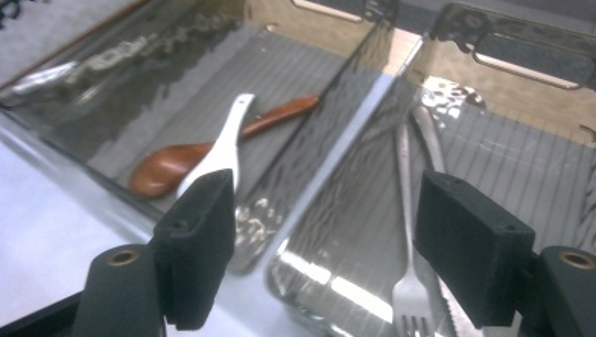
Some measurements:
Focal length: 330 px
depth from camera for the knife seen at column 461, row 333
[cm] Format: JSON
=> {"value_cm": 20.2}
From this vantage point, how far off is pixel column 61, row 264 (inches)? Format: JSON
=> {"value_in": 9.7}
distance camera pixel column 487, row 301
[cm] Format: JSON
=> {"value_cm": 7.2}
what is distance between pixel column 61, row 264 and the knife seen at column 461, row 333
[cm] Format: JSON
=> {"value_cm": 28.3}
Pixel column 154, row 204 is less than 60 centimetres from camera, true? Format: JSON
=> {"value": true}
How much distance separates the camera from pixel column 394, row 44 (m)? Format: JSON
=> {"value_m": 0.342}
